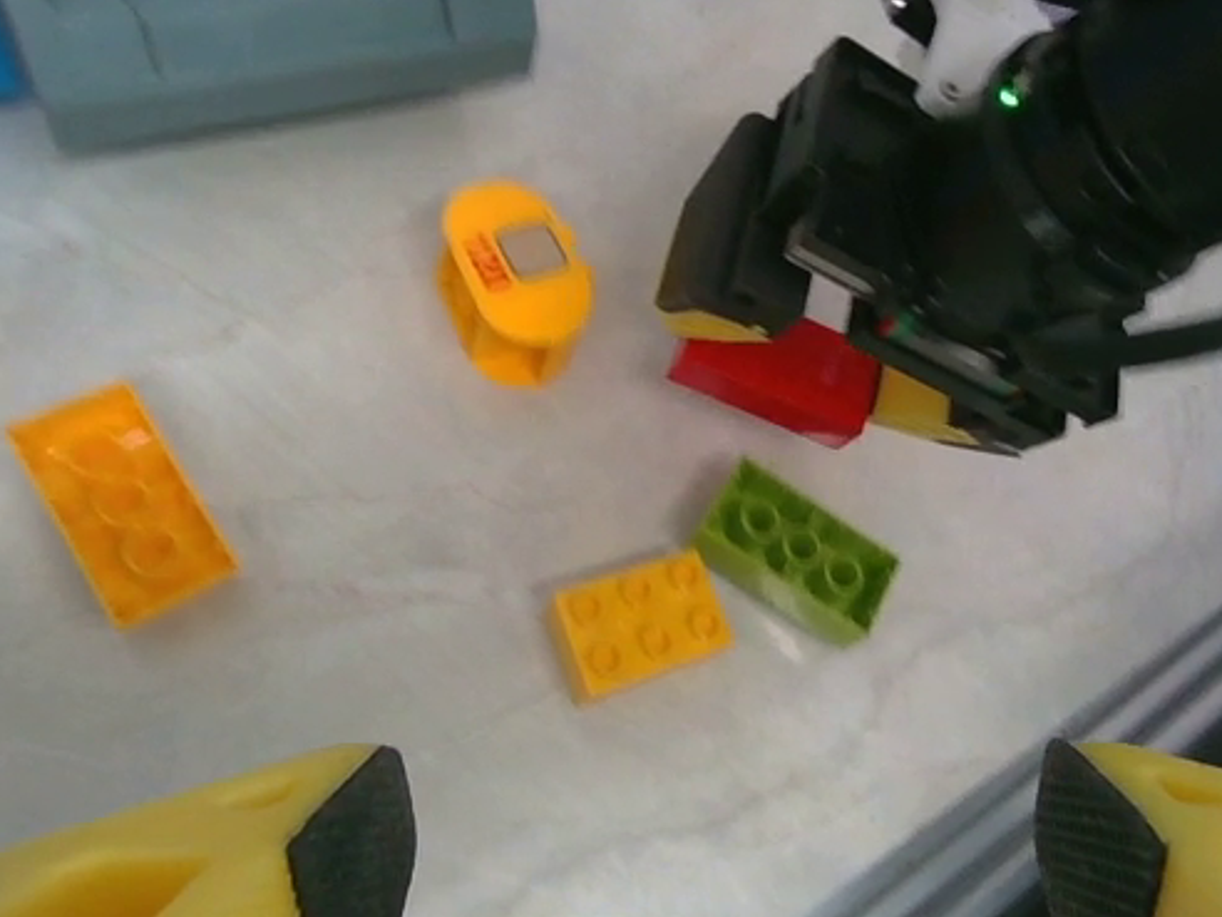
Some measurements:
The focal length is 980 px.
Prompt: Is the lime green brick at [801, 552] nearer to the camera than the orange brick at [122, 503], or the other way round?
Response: The orange brick is nearer.

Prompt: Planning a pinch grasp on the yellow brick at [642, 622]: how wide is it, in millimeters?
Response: 34 mm or so.

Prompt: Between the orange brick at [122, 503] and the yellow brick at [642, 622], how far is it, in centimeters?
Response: About 14.4 cm apart.

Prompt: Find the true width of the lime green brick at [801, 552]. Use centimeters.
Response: It's about 3.6 cm across.

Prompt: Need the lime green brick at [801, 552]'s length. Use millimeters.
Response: I make the lime green brick at [801, 552] about 65 mm.

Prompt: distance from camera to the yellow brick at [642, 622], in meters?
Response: I'd say 0.288 m.

